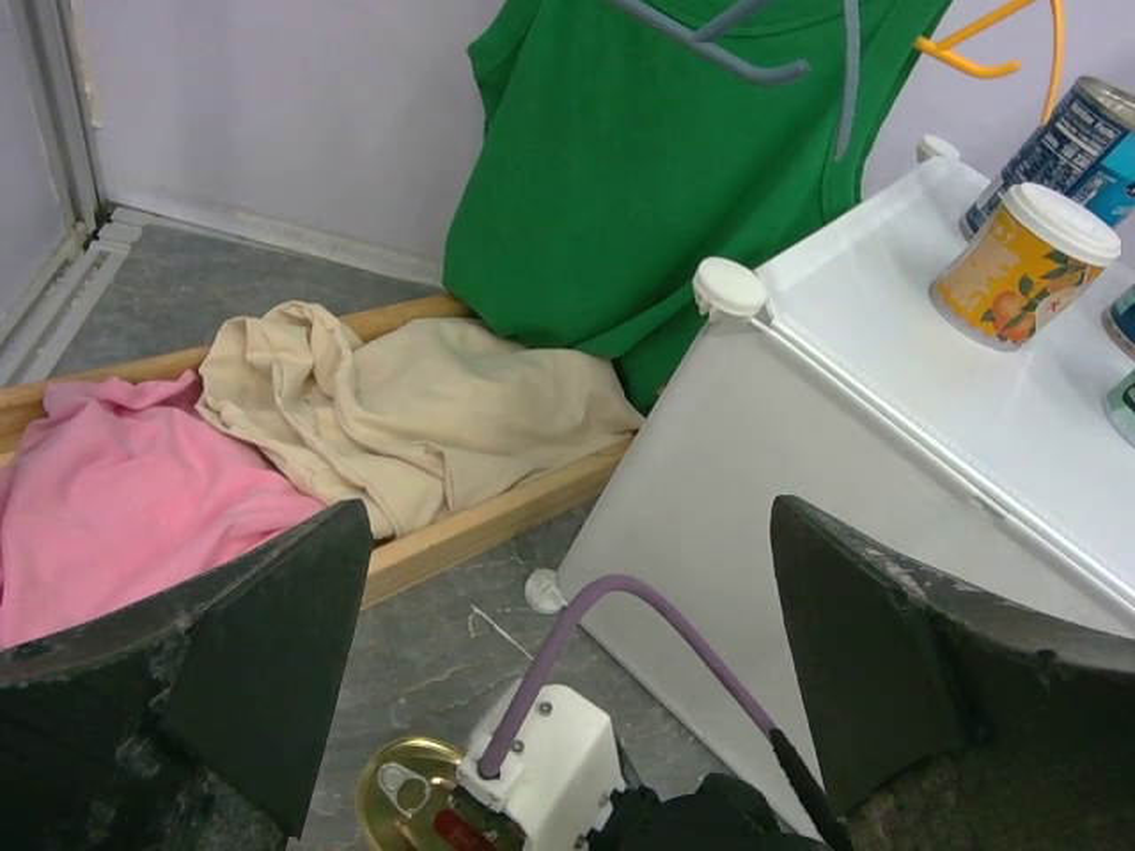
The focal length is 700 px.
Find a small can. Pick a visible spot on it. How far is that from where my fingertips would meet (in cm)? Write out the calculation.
Where the fingertips would meet: pixel (567, 514), depth: about 14.9 cm
Small can: pixel (1031, 261), depth: about 36.8 cm
Ahead = object depth - fingertip depth = 36.8 - 14.9 = 21.9 cm
Right of the fingertips: about 24.6 cm
Down from the fingertips: about -10.7 cm
Total distance = sqrt(ahead^2 + right^2 + down^2) = sqrt(21.9^2 + 24.6^2 + (-10.7)^2) = 34.6 cm
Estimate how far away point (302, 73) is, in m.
0.612
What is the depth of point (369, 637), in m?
0.483
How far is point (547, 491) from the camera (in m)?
0.554
